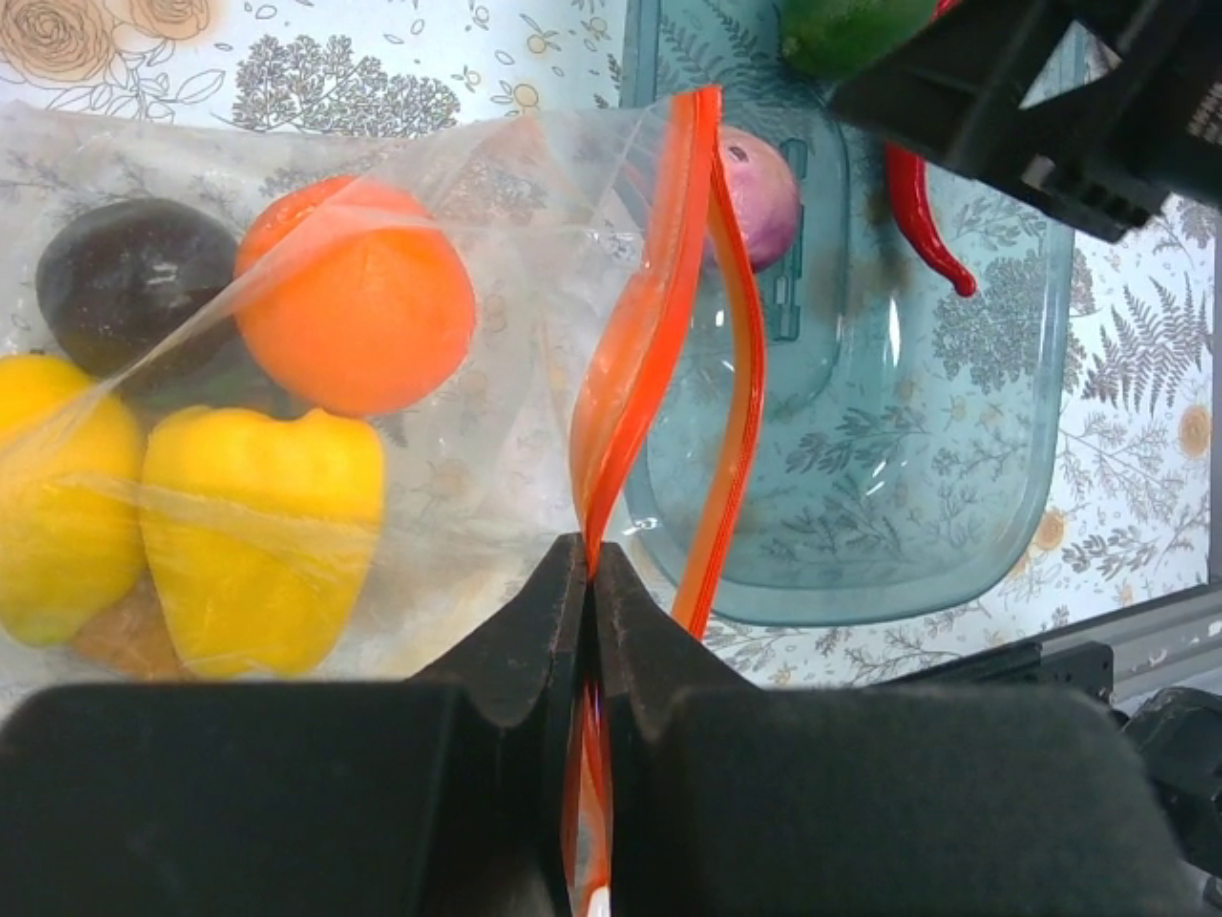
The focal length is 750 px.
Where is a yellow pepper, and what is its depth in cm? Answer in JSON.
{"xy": [260, 507], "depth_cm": 22.6}
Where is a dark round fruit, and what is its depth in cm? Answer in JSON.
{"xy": [128, 268], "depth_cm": 24.1}
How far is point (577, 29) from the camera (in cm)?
34.4
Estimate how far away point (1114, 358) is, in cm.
52.0
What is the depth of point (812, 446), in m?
0.416
